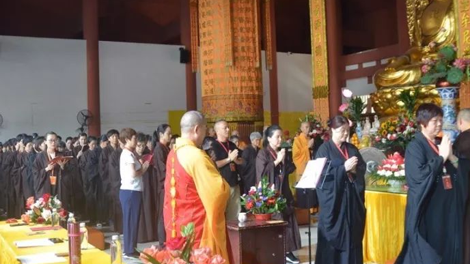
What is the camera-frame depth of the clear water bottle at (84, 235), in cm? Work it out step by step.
Opposite edges: (84, 222), (85, 249)
Physical size across the line of sight: about 17.0 cm
Size in pixels = sqrt((85 - 84)^2 + (249 - 222)^2) = 27 px
Focal length: about 490 px
Depth = focal length * physical size / size in pixels = 490 * 17.0 / 27 = 308.5 cm
